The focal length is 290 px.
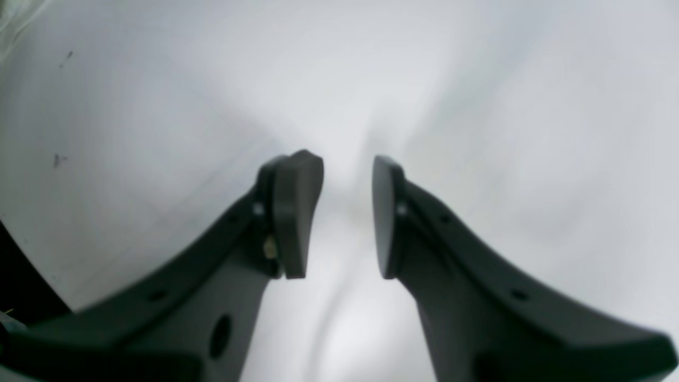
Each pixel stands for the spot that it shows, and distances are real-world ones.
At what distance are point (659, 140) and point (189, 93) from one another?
1.205ft

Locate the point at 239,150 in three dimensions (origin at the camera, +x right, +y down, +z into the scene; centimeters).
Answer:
(-8.6, -3.5, 24.9)

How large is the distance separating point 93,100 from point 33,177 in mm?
98

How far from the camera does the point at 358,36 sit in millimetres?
245

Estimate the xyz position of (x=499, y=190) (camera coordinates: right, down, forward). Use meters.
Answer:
(0.114, 0.000, 0.207)

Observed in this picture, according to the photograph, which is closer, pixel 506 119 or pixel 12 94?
pixel 506 119

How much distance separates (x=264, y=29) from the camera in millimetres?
263

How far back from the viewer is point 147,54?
0.925 feet

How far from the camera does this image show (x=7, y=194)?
0.287 meters

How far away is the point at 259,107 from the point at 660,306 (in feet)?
1.042

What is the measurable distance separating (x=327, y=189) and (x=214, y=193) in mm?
99

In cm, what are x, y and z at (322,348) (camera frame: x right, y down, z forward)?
(-1.3, 11.5, 21.2)

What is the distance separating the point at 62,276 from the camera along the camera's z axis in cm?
26.0

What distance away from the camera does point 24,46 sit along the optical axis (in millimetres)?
315

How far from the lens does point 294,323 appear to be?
8.60 inches

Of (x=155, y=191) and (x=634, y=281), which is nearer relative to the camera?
(x=634, y=281)

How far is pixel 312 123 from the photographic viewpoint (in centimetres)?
24.1

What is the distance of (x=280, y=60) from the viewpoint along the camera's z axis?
25.5cm

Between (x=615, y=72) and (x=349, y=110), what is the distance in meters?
0.192

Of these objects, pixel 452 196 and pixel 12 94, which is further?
pixel 12 94

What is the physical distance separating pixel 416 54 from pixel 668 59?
0.174 m
